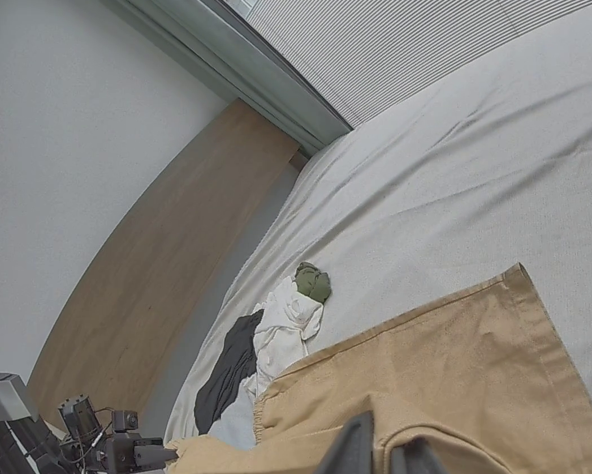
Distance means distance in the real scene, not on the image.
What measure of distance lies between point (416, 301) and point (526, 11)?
1030mm

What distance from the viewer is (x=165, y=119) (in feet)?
4.203

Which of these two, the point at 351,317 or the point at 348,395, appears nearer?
the point at 348,395

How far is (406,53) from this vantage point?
976 millimetres

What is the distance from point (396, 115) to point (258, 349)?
842mm

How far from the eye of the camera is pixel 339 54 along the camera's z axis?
3.696ft

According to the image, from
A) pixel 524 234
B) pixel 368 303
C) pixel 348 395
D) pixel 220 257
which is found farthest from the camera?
pixel 220 257

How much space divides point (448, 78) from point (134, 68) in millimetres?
1339

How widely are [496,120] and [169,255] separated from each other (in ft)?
3.568

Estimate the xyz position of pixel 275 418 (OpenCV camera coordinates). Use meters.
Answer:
(-0.044, 0.274, 0.412)

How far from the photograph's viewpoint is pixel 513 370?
198mm

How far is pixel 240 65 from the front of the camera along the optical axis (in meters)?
1.210

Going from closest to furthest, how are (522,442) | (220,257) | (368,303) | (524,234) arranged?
(522,442) < (524,234) < (368,303) < (220,257)

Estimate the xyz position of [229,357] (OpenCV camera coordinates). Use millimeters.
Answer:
(-166, 274, 671)

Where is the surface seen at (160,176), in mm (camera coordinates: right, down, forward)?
(-538, -234, 1153)

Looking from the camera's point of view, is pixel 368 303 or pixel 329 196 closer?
pixel 368 303

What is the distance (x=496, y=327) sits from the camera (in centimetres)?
23.8

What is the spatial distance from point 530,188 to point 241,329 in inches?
26.25

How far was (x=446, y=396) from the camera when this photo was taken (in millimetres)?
242

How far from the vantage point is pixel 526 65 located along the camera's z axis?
0.483 meters

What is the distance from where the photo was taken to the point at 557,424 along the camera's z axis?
13.8 cm

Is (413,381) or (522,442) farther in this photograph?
(413,381)

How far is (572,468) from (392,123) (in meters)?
0.977
